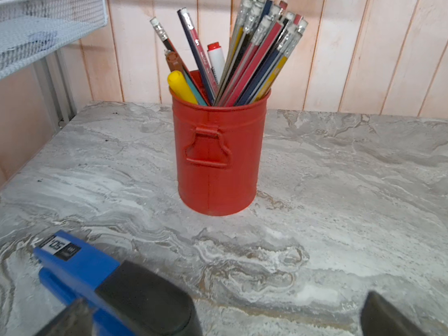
1. How far should the end effector advance along its axis to be level with the red pencil cup at (218, 135)?
Options: 9.8 in | 5.7 in
5.7 in
2. Give the horizontal offset in the image from the fingertips to the red pencil cup at (218, 135). Report lengths in inches.
left 0.3 in
